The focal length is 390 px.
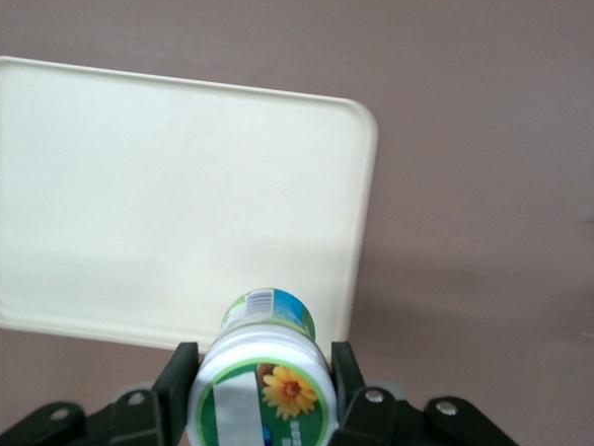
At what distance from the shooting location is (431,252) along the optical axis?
0.398 meters

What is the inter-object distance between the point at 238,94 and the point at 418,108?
0.565ft

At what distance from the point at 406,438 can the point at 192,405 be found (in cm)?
7.4

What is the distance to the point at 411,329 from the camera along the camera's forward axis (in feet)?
1.349

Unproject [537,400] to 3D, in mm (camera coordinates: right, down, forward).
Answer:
(261, 193, 424)

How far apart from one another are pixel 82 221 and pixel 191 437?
321 millimetres

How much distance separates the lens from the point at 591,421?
42.8cm

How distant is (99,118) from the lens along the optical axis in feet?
1.227

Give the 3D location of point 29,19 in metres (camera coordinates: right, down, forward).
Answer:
(-0.253, -0.193, 0.361)

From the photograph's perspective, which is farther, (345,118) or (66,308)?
(66,308)

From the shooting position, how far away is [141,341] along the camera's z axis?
1.348 feet

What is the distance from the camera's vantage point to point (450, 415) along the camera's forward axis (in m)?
0.096

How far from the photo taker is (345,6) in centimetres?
36.0

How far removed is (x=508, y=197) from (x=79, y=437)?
1.318ft

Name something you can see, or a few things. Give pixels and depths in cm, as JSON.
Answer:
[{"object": "green gum", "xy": [262, 388], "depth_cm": 13.6}, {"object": "cream tray", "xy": [164, 196], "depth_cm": 38.6}]

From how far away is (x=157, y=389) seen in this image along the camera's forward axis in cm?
11.2

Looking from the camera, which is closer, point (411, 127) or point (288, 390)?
point (288, 390)

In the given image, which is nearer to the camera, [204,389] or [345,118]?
[204,389]
